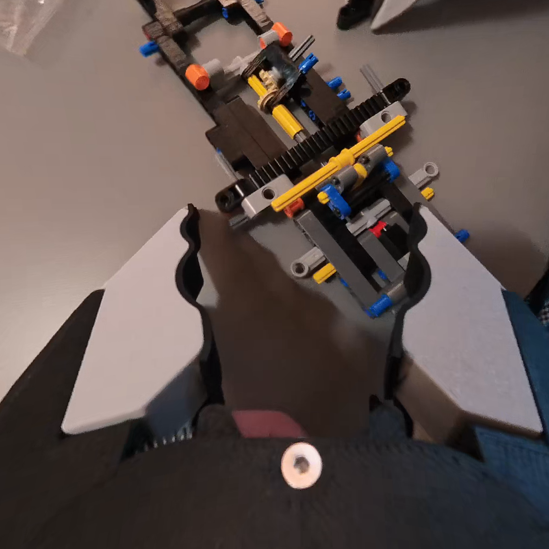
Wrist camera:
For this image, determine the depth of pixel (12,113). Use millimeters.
159 millimetres
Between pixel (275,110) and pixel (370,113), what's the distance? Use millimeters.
45 millimetres
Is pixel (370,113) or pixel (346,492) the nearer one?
Pixel (346,492)
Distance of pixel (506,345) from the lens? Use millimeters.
70 millimetres
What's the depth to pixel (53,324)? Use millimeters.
149 millimetres
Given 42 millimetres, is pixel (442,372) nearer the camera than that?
No
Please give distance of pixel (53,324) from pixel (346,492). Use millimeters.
143 millimetres
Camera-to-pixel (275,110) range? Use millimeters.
147 millimetres
